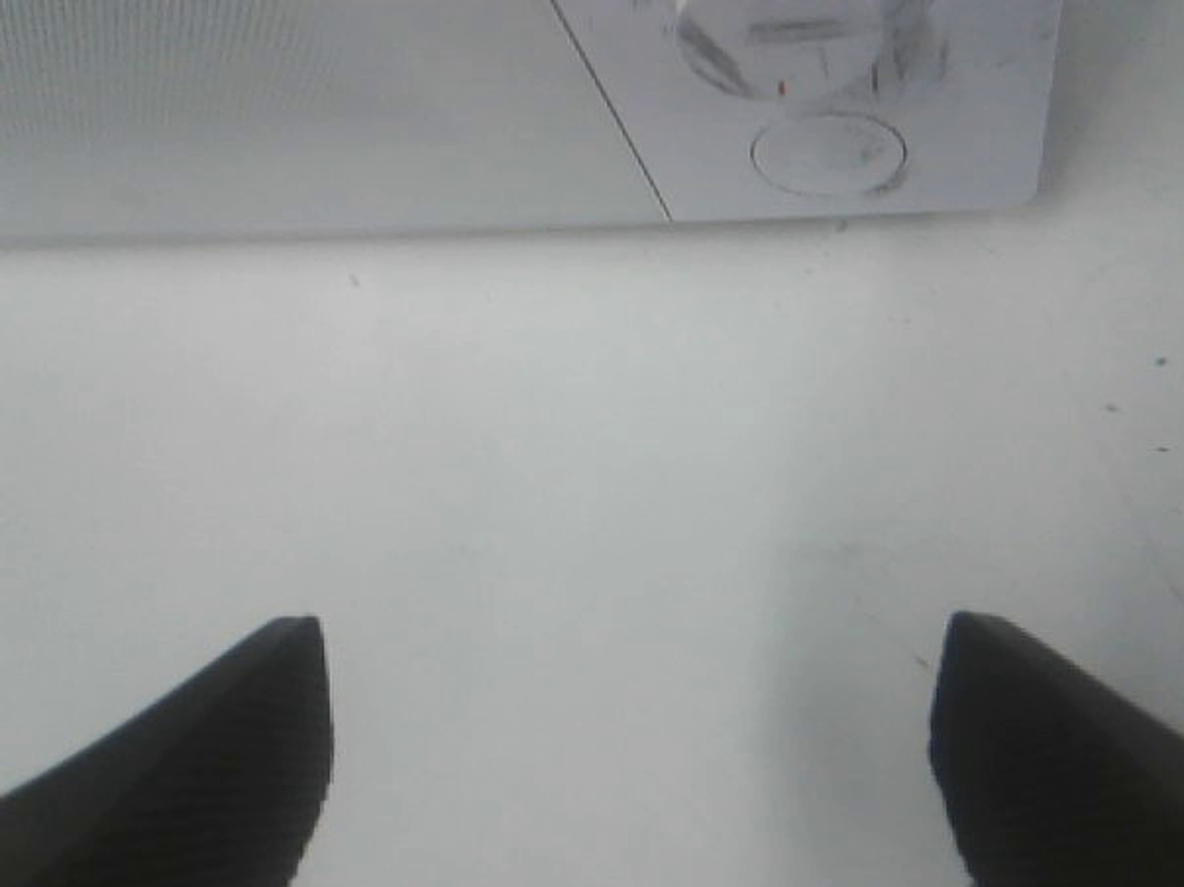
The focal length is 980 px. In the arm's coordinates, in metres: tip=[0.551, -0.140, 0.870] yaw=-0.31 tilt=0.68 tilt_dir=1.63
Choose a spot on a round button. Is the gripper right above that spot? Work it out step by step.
Round button: at (821, 156)
Where the gripper would land: (761, 690)
Error right in the image ≈ 0.022 m
Error up in the image ≈ 0.121 m
Image right, in the arm's axes = (cos(yaw), sin(yaw)) = (cos(-0.31), sin(-0.31)) = (0.952, -0.305)
Image up, in the arm's axes = (-sin(yaw), cos(yaw)) = (0.305, 0.952)
Move = error right * image right + error up * image up = 0.022 * (0.952, -0.305) + 0.121 * (0.305, 0.952) = (0.058, 0.108) m
Target = tip + move = (0.551, -0.140) + (0.058, 0.108) = (0.609, -0.032) m
Distance to move = sqrt(0.058^2 + 0.108^2) = 0.123 m
Lined up (within 0.02 m)? 0.123 >= 0.02, so no
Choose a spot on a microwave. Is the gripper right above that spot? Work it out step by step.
Microwave: at (163, 118)
Where the gripper would land: (761, 690)
Error right in the image ≈ -0.145 m
Error up in the image ≈ 0.144 m
Image right, in the arm's axes = (cos(yaw), sin(yaw)) = (cos(-0.31), sin(-0.31)) = (0.952, -0.305)
Image up, in the arm's axes = (-sin(yaw), cos(yaw)) = (0.305, 0.952)
Move = error right * image right + error up * image up = -0.145 * (0.952, -0.305) + 0.144 * (0.305, 0.952) = (-0.094, 0.181) m
Target = tip + move = (0.551, -0.140) + (-0.094, 0.181) = (0.457, 0.041) m
Distance to move = sqrt((-0.094)^2 + 0.181^2) = 0.204 m
Lined up (within 0.02 m)? 0.204 >= 0.02, so no
